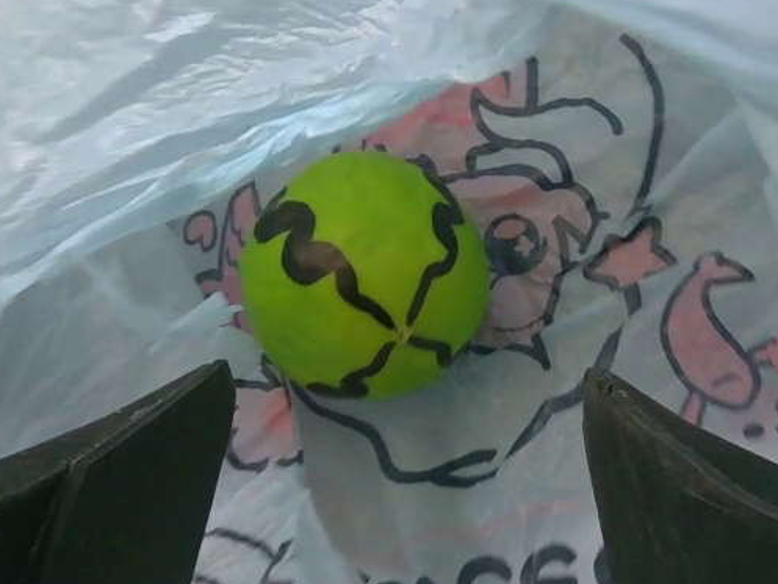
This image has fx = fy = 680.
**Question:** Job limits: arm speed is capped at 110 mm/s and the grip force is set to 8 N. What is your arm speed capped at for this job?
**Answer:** My arm speed is capped at 110 mm/s.

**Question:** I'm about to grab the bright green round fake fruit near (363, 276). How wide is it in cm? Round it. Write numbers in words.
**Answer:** Seven centimetres.

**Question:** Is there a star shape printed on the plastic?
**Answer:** Yes, a pinkish star with a black outline is printed on it.

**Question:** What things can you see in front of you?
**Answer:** I can see a round green object with wavy black lines, a thin whitish plastic bag with cartoon drawings, and two dark gripper fingers.

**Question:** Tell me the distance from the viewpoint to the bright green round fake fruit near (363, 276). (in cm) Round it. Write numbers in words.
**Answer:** Nineteen centimetres.

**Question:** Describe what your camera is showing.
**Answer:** A bright green ball-like object with wavy black stripes sits on thin, translucent plastic printed with pink and black cartoon drawings, with the dark gripper fingers at the lower left and right.

